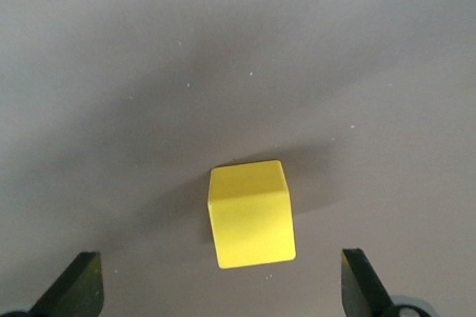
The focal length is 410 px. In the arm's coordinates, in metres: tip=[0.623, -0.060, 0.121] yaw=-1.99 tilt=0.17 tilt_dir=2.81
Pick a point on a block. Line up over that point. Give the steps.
Block: pixel (250, 199)
Going straight down, the gripper lands at: (229, 140)
Gap right in the picture ≈ 0.014 m
Gap up in the picture ≈ -0.021 m
Picture right, in the arm's axes = (cos(yaw), sin(yaw)) = (cos(-1.99), sin(-1.99)) = (-0.407, -0.913)
Picture up, in the arm's axes = (-sin(yaw), cos(yaw)) = (0.913, -0.407)
Move = gap right × picture right + gap up × picture up = 0.014 × (-0.407, -0.913) + (-0.021) × (0.913, -0.407) = (-0.025, -0.004) m
Goal = tip + move = (0.623, -0.060) + (-0.025, -0.004) = (0.598, -0.064) m
Distance to move = √((-0.025)² + (-0.004)²) = 0.025 m
Already lined up (within 0.02 m)? 0.025 ≥ 0.02, so no
